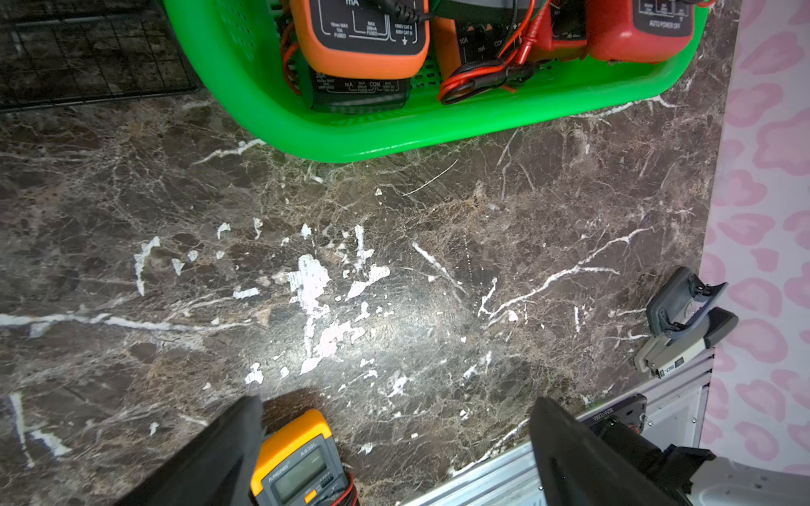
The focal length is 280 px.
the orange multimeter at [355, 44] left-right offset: Left 21 mm
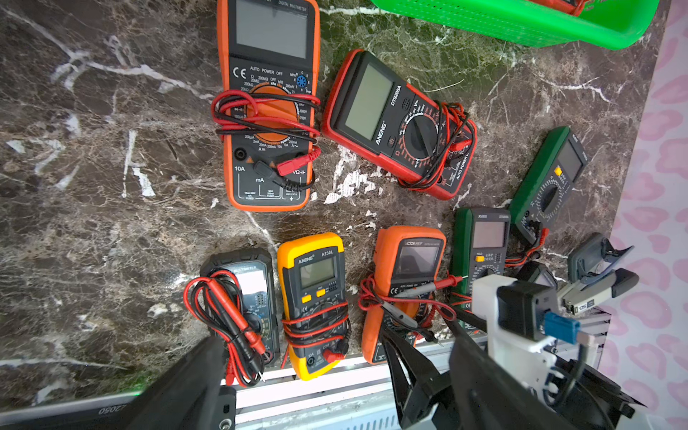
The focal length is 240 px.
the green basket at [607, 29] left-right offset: Right 281 mm
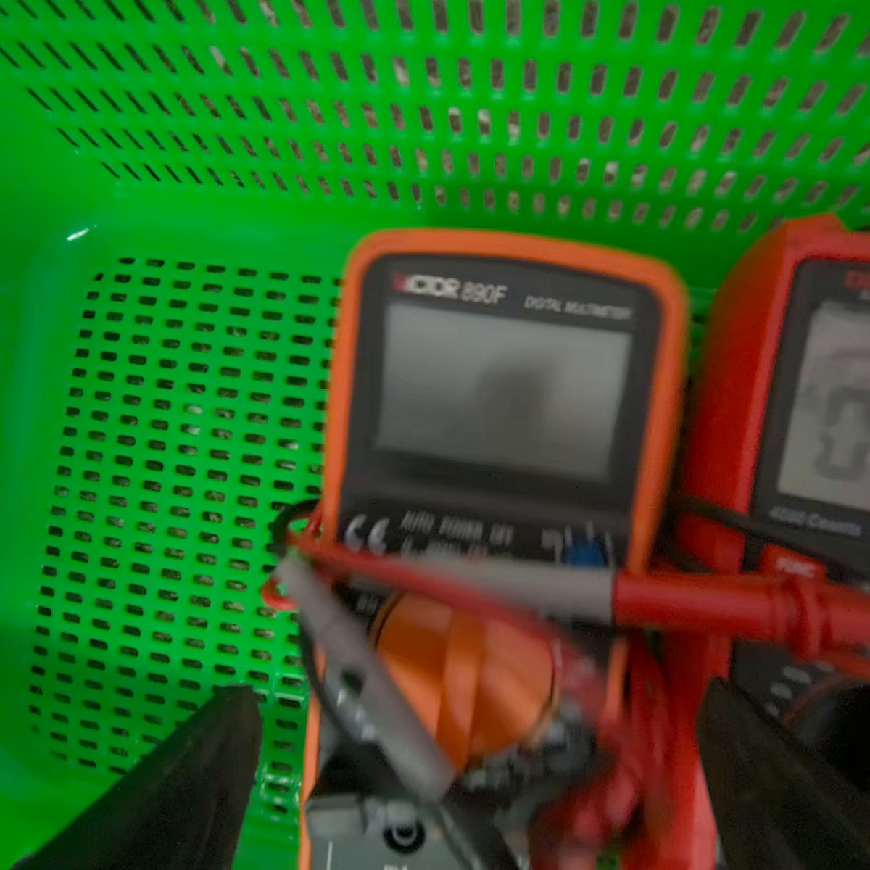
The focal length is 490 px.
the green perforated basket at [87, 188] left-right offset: Left 128 mm
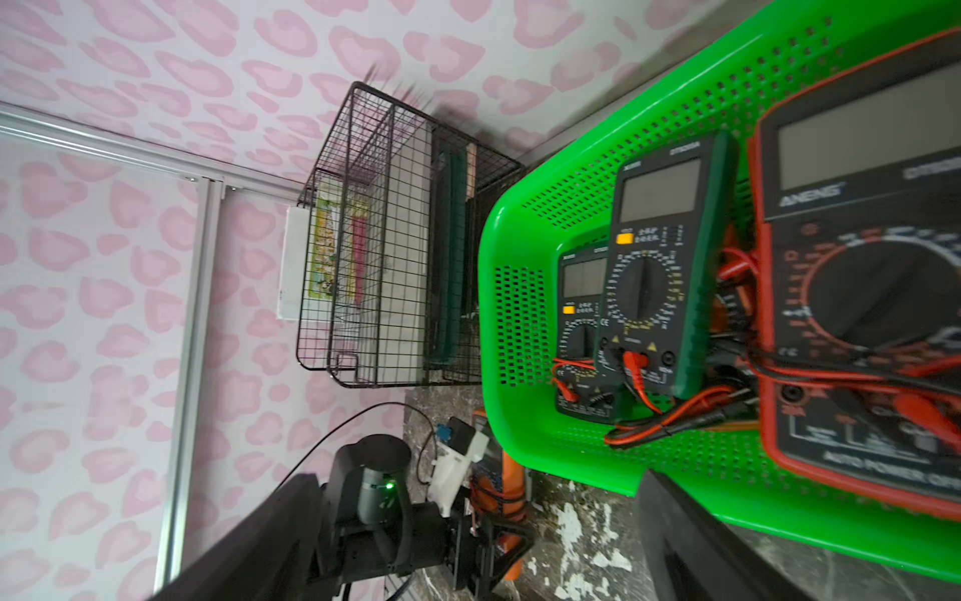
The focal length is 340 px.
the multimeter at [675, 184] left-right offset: Right 139 mm
